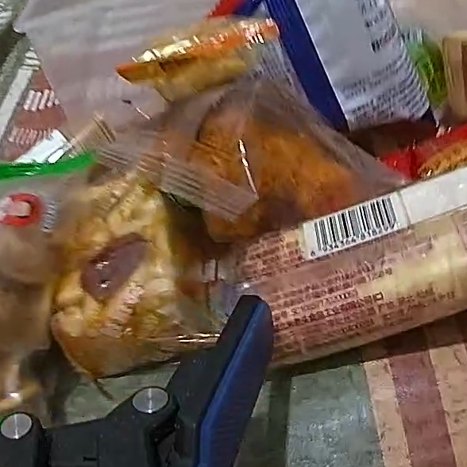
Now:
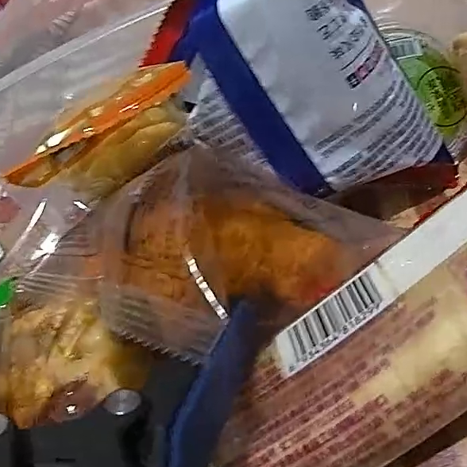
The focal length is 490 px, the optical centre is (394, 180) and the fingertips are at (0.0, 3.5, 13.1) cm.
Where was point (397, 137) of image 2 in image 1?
[398, 93]
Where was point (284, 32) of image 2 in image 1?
[335, 3]
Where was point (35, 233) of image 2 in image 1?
[96, 129]
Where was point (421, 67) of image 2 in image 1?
[420, 51]
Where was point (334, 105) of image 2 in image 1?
[360, 62]
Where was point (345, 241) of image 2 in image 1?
[361, 174]
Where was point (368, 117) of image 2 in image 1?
[381, 74]
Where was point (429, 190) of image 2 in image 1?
[414, 141]
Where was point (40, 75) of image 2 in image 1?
[88, 13]
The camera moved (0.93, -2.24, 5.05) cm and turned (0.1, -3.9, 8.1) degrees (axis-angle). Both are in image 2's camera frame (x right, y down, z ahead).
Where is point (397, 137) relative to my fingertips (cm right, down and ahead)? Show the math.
Match in image 1: (398, 93)
Lens distortion: small
Corrected for the turn = (398, 93) rotated by (-0.1, 3.9, -8.1) degrees = (419, 92)
Shift in y = 92 − 137 = -45 px
Pixels from centre = 92 − 180 = -88 px
Depth = (focal length × move down − pixels from centre × move ahead) / shift = (490 × (-2.24) − (-88) × 5.05) / (-45) = (-1097.6 − (-444.4)) / (-45) = -653.2 / (-45) = 14.5 cm
Right of the camera = (x − centre x) × depth / focal length = (397 − 394) × 14.5 / 490 = 0.1 cm
Down from the camera = (y − centre y) × depth / focal length = (137 − 180) × 14.5 / 490 = -1.3 cm
Offset = (right, down, depth) − fingertips = (0.1, -1.3, 14.5) − (0.0, 3.5, 13.1) = (0.1, -4.8, 1.4) cm
Would closing now pinch that exact spot? no
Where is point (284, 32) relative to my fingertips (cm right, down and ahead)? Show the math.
Match in image 1: (335, 3)
Lens distortion: noticeable, but triangulation still works here
Corrected for the turn = (335, 3) rotated by (-0.1, 3.9, -8.1) degrees = (344, 13)
Shift in x = 344 − 284 = 60 px
Pixels from centre = 344 − 394 = -50 px
Depth = (focal length × move right − pixels from centre × move ahead) / shift = (490 × 0.93 − (-50) × 5.05) / 60 = (455.7 − (-252.5)) / 60 = 708.2 / 60 = 11.8 cm
Right of the camera ≈ -2.8 cm
Down from the camera ≈ -3.8 cm
Offset = (right, down, depth) − fingertips = (-2.8, -3.8, 11.8) − (0.0, 3.5, 13.1) = (-2.8, -7.3, -1.3) cm
Would closing now pinch that exact spot? no
